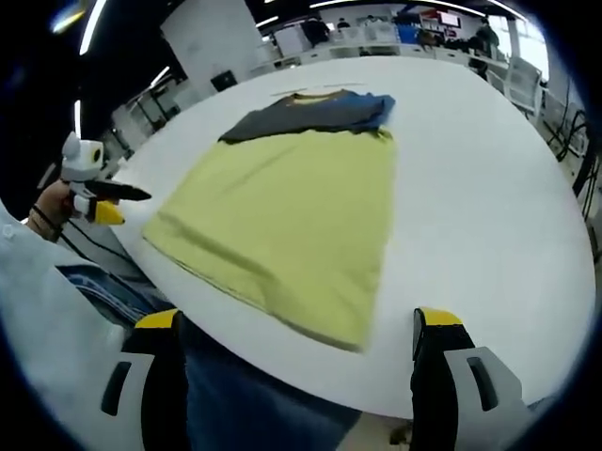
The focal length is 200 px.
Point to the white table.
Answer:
(489, 178)

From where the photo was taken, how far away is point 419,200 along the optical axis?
158 mm

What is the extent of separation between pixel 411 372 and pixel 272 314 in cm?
11.1

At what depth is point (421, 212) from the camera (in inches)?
5.88

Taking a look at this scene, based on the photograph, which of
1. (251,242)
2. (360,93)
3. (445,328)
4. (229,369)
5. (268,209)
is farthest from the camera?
(360,93)

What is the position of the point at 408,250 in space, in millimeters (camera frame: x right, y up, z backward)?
(85, -19, -136)

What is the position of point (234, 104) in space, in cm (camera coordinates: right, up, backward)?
(-24.0, 46.2, -63.3)

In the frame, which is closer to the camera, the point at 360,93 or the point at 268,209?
the point at 268,209

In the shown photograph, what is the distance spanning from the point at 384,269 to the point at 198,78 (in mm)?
3642

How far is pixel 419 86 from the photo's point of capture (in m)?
0.318

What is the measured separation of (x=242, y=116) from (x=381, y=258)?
0.512 m

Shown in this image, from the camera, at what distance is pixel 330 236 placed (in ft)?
0.539

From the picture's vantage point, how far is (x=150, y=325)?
74 millimetres

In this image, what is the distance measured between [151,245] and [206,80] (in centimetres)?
333.9

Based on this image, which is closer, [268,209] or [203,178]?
[268,209]

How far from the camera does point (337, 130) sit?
0.264 meters

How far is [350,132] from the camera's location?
251 millimetres

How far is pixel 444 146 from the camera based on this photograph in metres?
0.186
